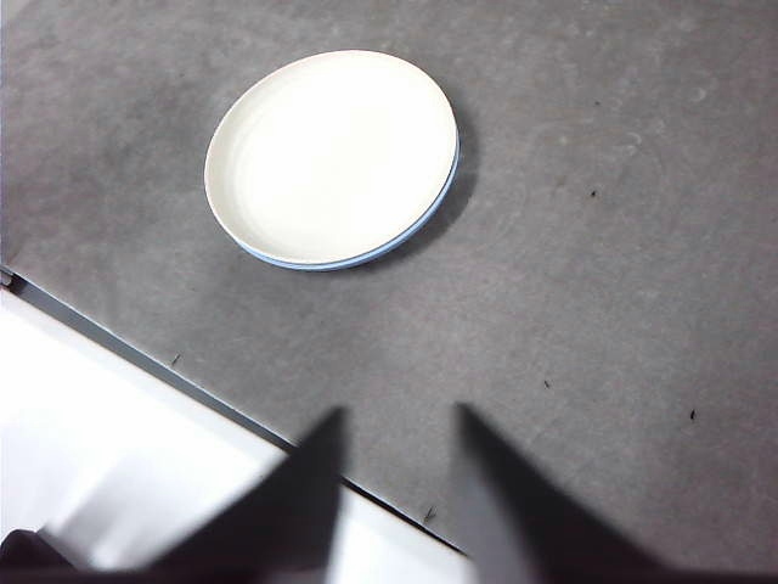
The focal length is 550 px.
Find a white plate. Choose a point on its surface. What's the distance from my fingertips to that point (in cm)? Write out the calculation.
Where the fingertips would meet: pixel (403, 422), depth: about 12.3 cm
White plate: pixel (331, 161), depth: about 45.6 cm
Forward = object depth - fingertip depth = 45.6 - 12.3 = 33.3 cm
Right of the fingertips: about -5.7 cm
Down from the fingertips: about -13.7 cm
Total distance = sqrt(forward^2 + right^2 + down^2) = sqrt(33.3^2 + (-5.7)^2 + (-13.7)^2) = 36.5 cm
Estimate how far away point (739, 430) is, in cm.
30.7
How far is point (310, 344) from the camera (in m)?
0.39
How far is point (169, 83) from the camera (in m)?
0.57
